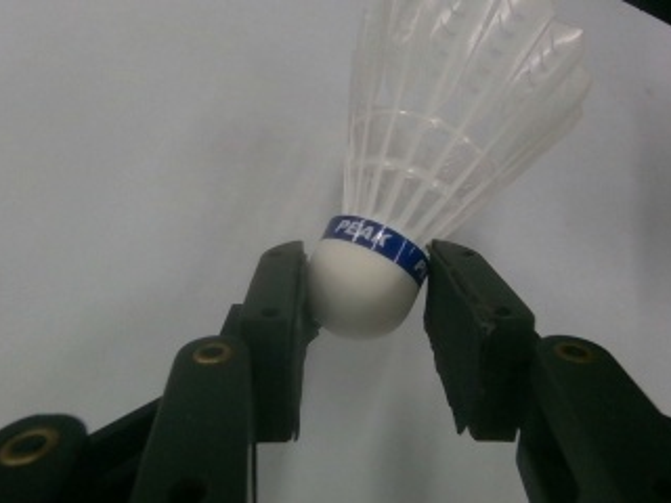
Which one is more distant from the lens: the spot at (x=116, y=66) or the spot at (x=250, y=338)?
the spot at (x=116, y=66)

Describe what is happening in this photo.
Two dark gripper fingers are holding a shuttlecock by its rounded white base. Its clear, pale skirt points up and to the right. The background is plain and pale, with a small dark shape in the top right corner.

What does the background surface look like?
It is a plain, pale whitish-grey surface with soft shadows.

The spot at (x=368, y=59) or the spot at (x=309, y=40), farther from camera?
the spot at (x=309, y=40)

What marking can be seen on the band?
The blue band has the word "PEAK" printed on it in light letters.

